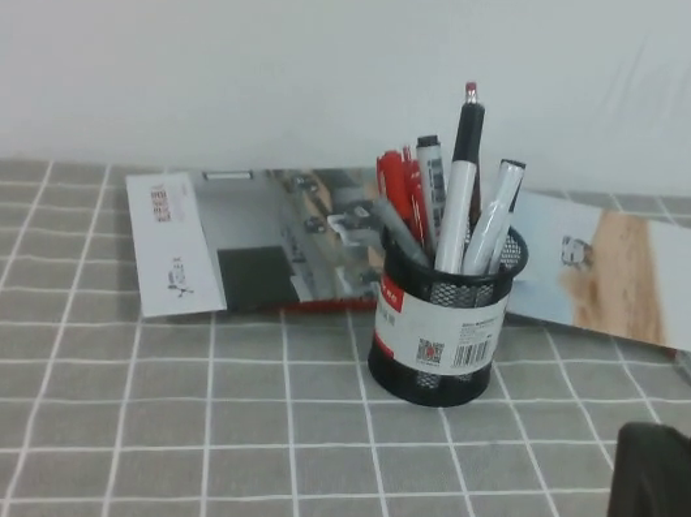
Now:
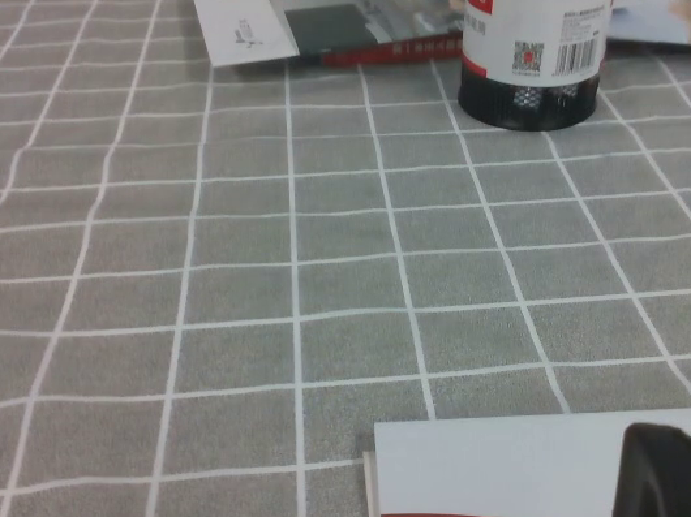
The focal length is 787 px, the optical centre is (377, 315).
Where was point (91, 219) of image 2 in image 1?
[9, 493]
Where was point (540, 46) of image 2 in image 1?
[441, 345]
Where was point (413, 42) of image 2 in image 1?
[332, 300]
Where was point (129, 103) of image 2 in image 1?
[58, 343]
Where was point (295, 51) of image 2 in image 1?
[223, 304]
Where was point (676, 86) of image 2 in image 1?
[559, 364]
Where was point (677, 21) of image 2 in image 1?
[565, 297]
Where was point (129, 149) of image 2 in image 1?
[53, 405]
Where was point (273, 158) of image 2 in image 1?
[191, 424]
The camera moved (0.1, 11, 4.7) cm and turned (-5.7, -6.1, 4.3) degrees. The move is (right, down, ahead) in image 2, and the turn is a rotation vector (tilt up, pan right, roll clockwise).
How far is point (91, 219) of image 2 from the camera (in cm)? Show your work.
Match in image 1: (9, 493)
Lens distortion: small
Without the rotation = (9, 493) rotated by (5.7, 6.1, -4.3) degrees = (123, 429)
Parallax in y = 429 - 219 = 210 px
Pixels from centre = 429 - 315 = 114 px
Depth = (focal length × move down - pixels from centre × move ahead) / parallax = (787 × 11 - 114 × 4.7) / 210 = (8657 - 535.8) / 210 = 8121.2 / 210 = 38.7 cm
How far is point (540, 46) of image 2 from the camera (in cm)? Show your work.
Match in image 1: (441, 345)
Lens distortion: small
Without the rotation = (441, 345) rotated by (5.7, 6.1, -4.3) degrees = (526, 258)
Parallax in y = 258 - 46 = 212 px
Pixels from centre = 258 - 315 = -57 px
Depth = (focal length × move down - pixels from centre × move ahead) / parallax = (787 × 11 - (-57) × 4.7) / 212 = (8657 - (-267.9)) / 212 = 8924.9 / 212 = 42.1 cm
